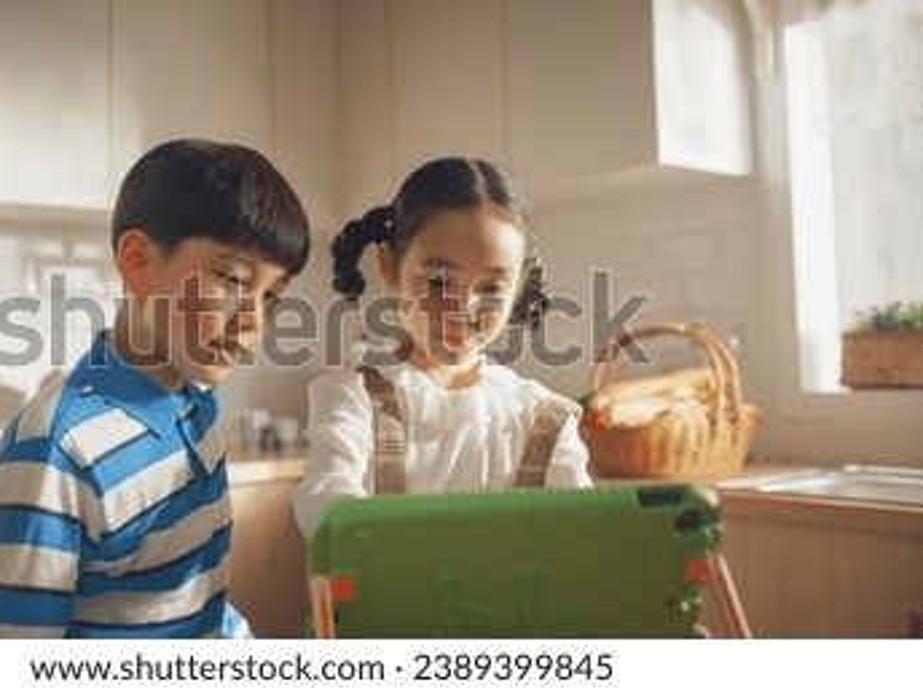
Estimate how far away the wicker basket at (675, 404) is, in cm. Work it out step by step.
Opposite edges: (582, 417), (761, 417)
Real size ≈ 27.4 cm
Size in pixels = 761 − 582 = 179 px
Focal length ≈ 1060 px
Distance from the camera = focal length × real size / size in pixels = 1060 × 27.4 / 179 = 162.3 cm
